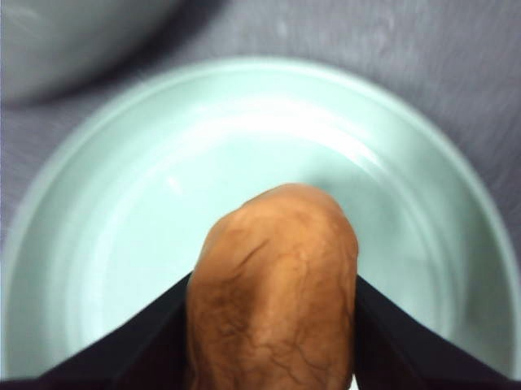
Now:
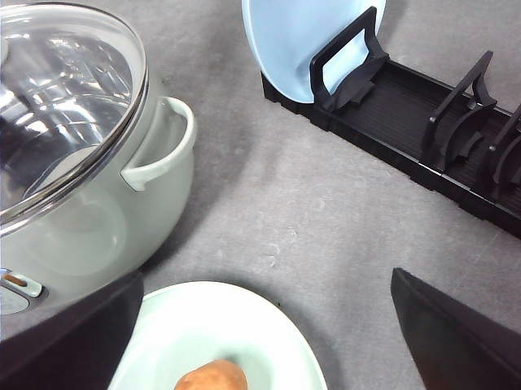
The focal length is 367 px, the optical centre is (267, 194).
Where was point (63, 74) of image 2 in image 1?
out of view
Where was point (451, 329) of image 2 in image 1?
on the gripper
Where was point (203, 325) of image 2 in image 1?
[257, 140]
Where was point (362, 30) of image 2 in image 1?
out of view
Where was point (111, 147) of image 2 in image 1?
out of view
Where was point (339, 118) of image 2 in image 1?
out of view
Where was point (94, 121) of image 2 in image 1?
out of view
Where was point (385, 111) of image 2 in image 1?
out of view
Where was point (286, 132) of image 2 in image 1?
out of view
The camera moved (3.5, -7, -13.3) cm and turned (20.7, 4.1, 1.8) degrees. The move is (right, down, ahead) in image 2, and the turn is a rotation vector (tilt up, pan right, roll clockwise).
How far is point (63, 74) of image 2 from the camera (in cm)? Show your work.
In image 1: out of view, so can't triangulate
Depth by eye ≈ 36.5 cm
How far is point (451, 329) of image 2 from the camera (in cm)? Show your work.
In image 1: it moves with the camera, so can't triangulate
Depth by eye ≈ 9.1 cm
